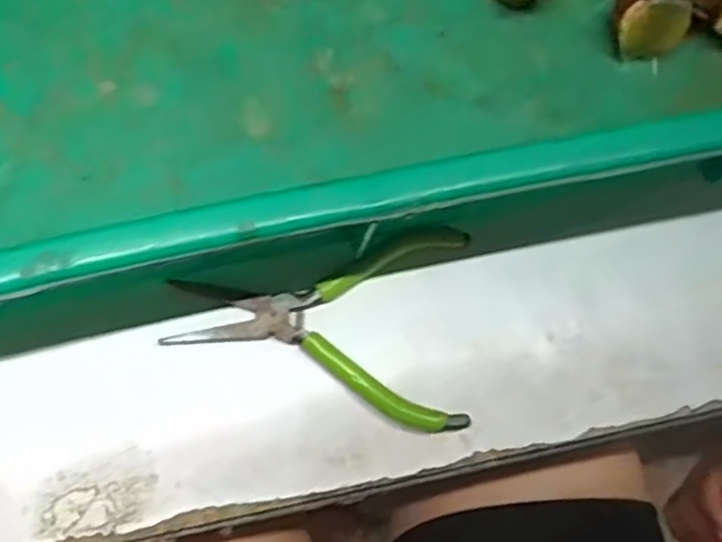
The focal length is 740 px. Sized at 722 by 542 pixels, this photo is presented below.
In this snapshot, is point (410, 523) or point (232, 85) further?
point (410, 523)

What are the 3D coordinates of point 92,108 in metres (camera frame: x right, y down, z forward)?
(-0.113, -0.068, 0.304)

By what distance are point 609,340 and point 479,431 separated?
2.50 inches

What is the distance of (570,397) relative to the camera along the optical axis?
0.292 meters

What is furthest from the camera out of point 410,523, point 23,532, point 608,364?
point 410,523

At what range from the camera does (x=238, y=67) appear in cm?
31.5

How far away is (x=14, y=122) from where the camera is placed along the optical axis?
0.301 meters

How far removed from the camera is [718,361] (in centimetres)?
30.3

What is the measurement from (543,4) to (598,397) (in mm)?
172

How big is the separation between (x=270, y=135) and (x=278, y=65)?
35mm

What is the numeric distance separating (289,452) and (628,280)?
151 mm

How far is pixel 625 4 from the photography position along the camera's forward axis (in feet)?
1.048

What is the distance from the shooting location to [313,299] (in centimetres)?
28.8

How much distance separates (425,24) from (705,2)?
0.111 meters

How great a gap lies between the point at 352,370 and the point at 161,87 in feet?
0.475

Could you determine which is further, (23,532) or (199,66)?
(199,66)

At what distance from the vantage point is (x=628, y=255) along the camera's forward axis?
0.303 m

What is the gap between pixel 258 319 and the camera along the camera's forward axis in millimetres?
286

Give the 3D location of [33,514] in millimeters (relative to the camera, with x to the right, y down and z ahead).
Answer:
(-122, 91, 267)

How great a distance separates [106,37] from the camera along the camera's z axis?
0.311 metres

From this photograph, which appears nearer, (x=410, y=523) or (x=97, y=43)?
(x=97, y=43)

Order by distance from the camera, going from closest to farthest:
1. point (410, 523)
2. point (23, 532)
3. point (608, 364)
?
point (23, 532), point (608, 364), point (410, 523)

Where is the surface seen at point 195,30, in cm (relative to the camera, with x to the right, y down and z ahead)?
(-7.2, -10.4, 31.7)
